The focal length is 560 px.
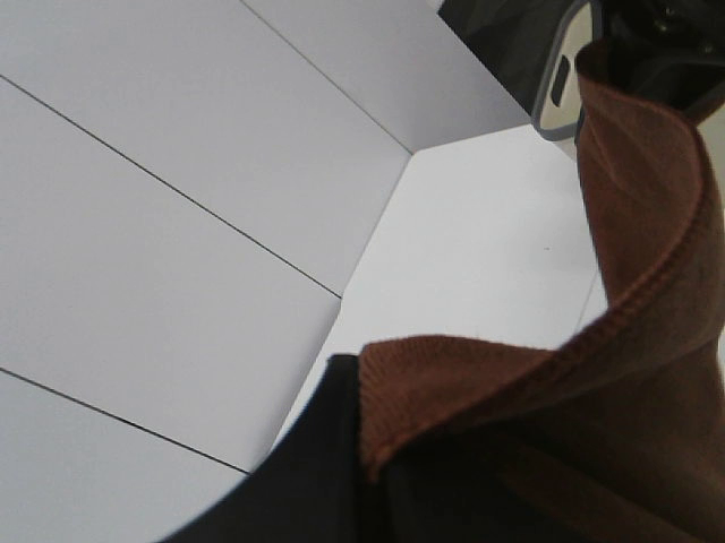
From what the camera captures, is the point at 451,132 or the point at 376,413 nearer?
the point at 376,413

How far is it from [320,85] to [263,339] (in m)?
0.512

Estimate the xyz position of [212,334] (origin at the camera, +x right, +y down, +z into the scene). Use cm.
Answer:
(-26.5, 15.7, 100.5)

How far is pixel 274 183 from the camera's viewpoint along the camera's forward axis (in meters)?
1.065

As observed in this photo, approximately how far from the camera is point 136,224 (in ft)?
3.066

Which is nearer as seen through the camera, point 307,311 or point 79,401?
point 79,401

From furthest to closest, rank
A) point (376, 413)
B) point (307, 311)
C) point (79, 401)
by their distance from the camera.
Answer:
point (307, 311) → point (79, 401) → point (376, 413)

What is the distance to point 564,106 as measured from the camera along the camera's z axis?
68.4 centimetres

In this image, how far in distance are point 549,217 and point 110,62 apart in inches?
29.43

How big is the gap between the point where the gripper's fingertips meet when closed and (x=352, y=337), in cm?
99.7

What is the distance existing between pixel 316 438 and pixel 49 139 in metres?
0.932

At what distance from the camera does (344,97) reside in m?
1.153

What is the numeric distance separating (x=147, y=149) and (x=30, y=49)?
217mm

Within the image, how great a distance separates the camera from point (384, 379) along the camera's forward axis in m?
0.102

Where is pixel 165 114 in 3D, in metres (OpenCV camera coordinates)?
(-0.331, -0.225, 0.958)

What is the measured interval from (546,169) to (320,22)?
52.6 cm

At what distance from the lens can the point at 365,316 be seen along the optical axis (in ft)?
3.645

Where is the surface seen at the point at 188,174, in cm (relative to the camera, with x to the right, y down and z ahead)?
(-29.9, -12.6, 97.8)

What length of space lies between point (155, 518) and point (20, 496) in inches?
8.59

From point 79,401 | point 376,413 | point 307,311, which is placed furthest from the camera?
point 307,311

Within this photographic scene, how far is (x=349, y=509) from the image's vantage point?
0.214ft

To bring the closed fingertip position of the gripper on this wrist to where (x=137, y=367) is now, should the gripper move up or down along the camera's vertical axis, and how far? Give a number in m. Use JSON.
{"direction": "down", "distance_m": 0.168}

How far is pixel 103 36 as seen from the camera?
2.983 feet

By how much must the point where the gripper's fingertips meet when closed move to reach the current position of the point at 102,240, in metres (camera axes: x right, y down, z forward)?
(-0.415, -0.042, 0.785)

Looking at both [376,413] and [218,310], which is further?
[218,310]

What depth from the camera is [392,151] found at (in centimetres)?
121.8

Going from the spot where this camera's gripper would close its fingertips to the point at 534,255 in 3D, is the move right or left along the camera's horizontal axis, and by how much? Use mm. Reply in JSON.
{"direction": "right", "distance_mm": 269}
